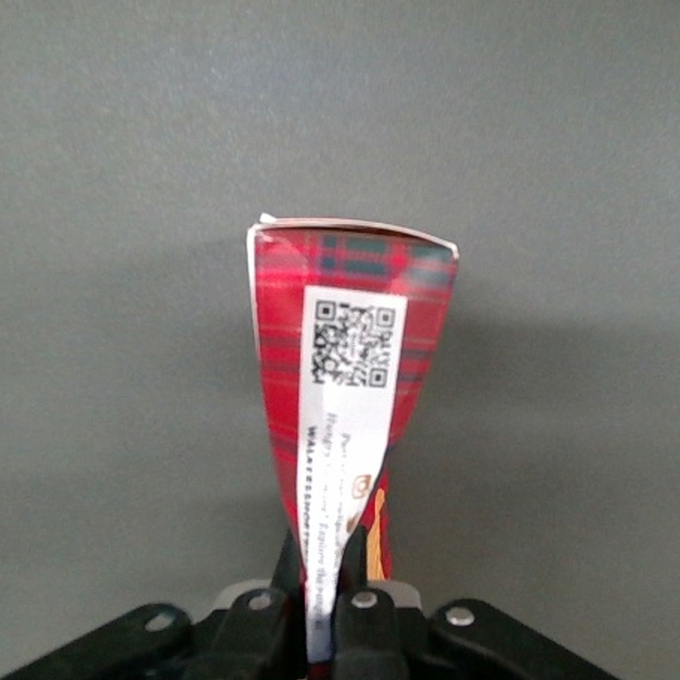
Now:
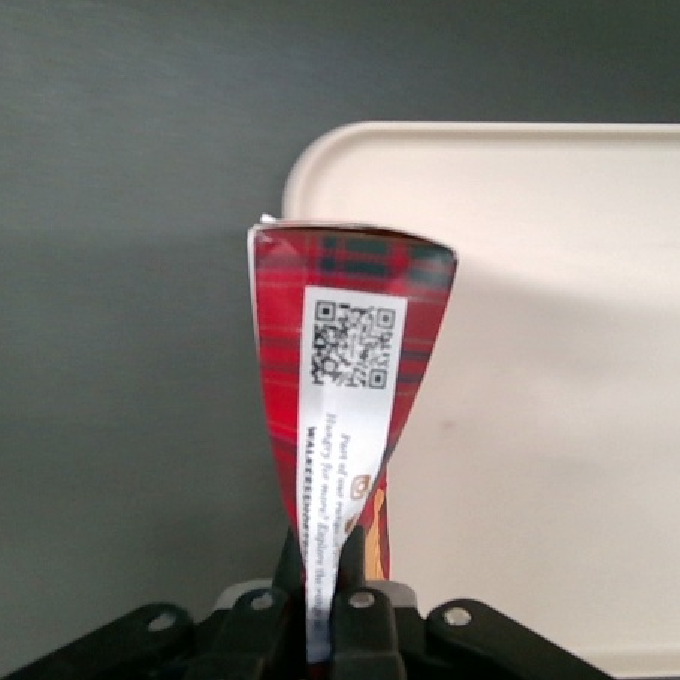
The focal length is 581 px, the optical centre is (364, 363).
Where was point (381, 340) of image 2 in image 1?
moved
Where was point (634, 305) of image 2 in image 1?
out of view
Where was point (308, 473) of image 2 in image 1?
moved
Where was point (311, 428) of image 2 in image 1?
moved
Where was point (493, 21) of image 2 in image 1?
out of view
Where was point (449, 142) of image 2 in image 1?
out of view
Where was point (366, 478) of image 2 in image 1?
moved
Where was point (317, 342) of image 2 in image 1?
moved
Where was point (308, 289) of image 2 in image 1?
moved
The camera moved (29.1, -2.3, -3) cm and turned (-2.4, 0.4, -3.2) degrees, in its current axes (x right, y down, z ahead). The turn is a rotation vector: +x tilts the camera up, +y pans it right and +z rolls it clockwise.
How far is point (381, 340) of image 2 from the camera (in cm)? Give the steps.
Same point in image 1: it moved, so can't triangulate
Depth ≈ 11.5 cm
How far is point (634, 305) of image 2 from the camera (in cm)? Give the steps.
Same point in image 1: out of view, so can't triangulate
Depth ≈ 25.8 cm
